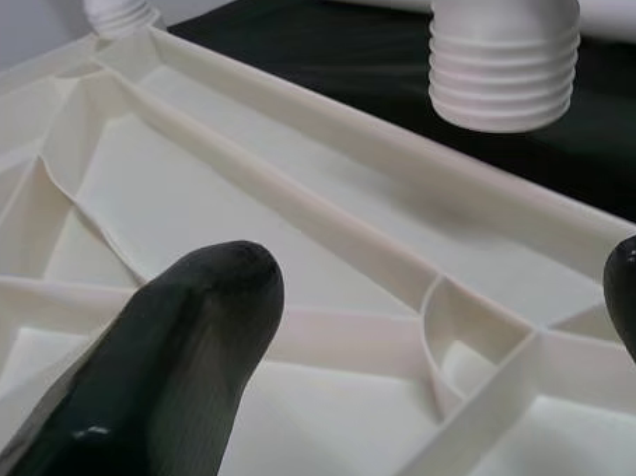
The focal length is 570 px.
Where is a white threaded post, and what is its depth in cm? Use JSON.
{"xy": [505, 28], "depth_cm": 16.7}
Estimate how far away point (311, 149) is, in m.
0.270
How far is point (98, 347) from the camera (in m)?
0.064
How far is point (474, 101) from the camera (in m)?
0.178
